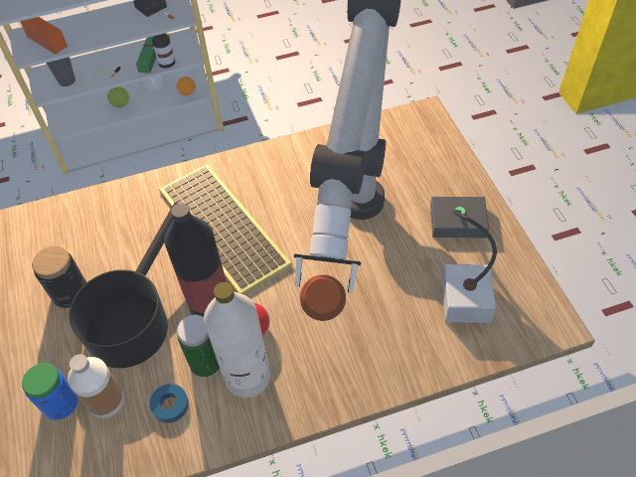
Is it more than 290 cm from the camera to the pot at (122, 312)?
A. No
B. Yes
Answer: A
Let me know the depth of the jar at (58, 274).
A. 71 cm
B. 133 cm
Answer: B
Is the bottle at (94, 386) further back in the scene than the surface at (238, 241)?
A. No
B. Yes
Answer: A
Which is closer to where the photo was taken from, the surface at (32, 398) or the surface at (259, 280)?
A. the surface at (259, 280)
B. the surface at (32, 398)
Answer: B
